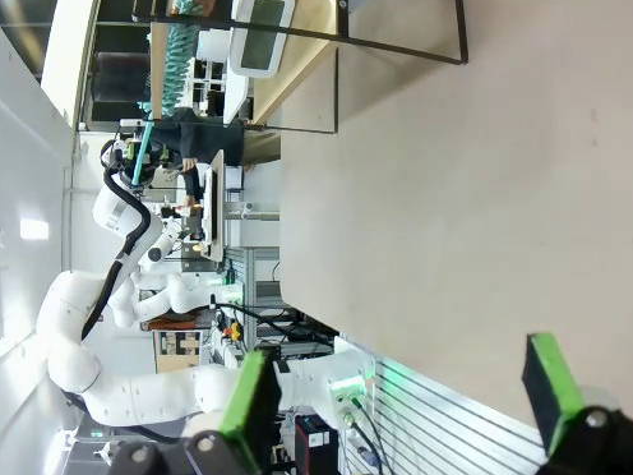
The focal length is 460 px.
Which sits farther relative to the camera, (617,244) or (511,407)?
(511,407)

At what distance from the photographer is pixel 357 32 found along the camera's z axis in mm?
757

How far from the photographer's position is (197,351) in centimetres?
356.1

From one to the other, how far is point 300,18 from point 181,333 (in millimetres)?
3346

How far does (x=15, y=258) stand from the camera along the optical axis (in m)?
3.643

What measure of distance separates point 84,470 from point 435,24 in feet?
18.120

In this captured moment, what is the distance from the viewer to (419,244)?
1.924 feet

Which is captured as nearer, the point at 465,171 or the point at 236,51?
the point at 465,171

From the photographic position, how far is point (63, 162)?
17.225 feet

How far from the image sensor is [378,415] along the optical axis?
98.5 cm

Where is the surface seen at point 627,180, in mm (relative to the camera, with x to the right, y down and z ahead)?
(237, -42, 290)

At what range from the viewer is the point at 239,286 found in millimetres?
2523

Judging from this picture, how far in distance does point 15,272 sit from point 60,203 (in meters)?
1.834

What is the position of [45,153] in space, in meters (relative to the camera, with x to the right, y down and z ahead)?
(-3.089, -0.908, 4.490)

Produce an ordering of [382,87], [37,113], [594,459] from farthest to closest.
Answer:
[37,113]
[382,87]
[594,459]

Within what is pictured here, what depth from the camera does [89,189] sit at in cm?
570.8

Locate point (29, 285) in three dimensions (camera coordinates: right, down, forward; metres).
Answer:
(-2.956, 0.514, 4.052)

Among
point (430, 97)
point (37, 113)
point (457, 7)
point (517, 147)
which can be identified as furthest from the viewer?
point (37, 113)

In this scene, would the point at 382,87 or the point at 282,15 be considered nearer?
the point at 282,15

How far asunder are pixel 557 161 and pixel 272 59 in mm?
428

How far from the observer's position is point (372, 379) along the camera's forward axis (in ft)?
3.286

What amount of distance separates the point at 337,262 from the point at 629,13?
657mm

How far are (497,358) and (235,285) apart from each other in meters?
2.260
